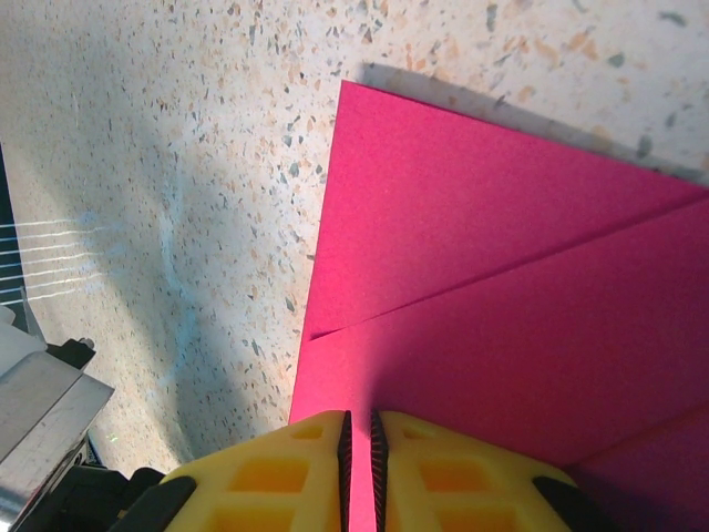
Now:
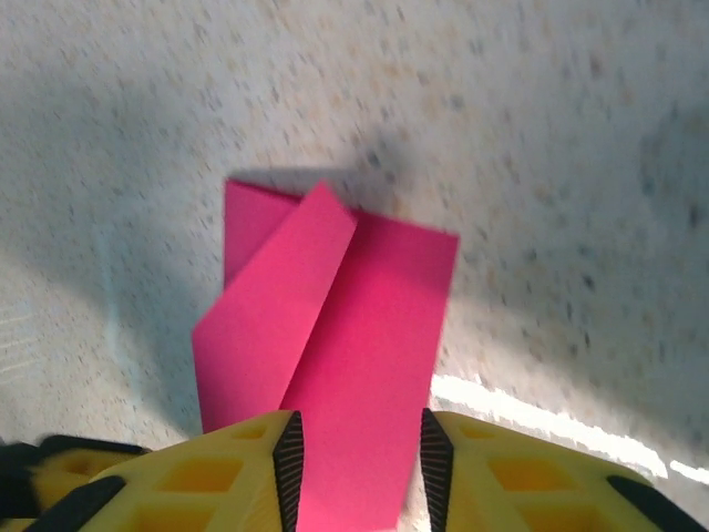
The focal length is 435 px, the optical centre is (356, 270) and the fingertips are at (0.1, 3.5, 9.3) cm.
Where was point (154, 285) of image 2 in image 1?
[200, 249]
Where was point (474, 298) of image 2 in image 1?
out of view
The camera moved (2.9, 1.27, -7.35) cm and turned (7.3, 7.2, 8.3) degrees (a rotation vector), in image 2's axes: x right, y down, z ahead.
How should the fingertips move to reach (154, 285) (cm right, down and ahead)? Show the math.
In image 1: (200, 249)
Lens distortion: small
Without the rotation = (200, 249) rotated by (-7.3, -7.2, -8.3) degrees = (137, 333)
Parallax in y = 333 − 285 = 48 px
Pixels from centre = 333 − 270 = 63 px
Depth = (focal length × move down − pixels from centre × move ahead) ÷ parallax = (435 × 1.27 − 63 × (-7.35)) ÷ 48 = (552.45 − (-463.05)) ÷ 48 = 1015.5 ÷ 48 = 21.2 cm
Right of the camera = (x − centre x) × depth ÷ focal length = (154 − 356) × 21.2 ÷ 435 = -9.8 cm
Down from the camera = (y − centre y) × depth ÷ focal length = (285 − 270) × 21.2 ÷ 435 = 0.7 cm
Offset = (right, down, depth) − fingertips = (-9.8, 0.7, 21.2) − (0.1, 3.5, 9.3) = (-9.9, -2.8, 11.9) cm
Between the fingers? no
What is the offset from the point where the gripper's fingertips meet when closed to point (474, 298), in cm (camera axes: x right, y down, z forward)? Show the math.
In image 1: out of view, so can't triangulate
Depth by eye ≈ 11.4 cm
Right of the camera = (x − centre x) × depth ÷ focal length = (474 − 356) × 11.4 ÷ 435 = 3.1 cm
Down from the camera = (y − centre y) × depth ÷ focal length = (298 − 270) × 11.4 ÷ 435 = 0.7 cm
Offset = (right, down, depth) − fingertips = (3.1, 0.7, 11.4) − (0.1, 3.5, 9.3) = (3.0, -2.8, 2.1) cm
Between the fingers? no
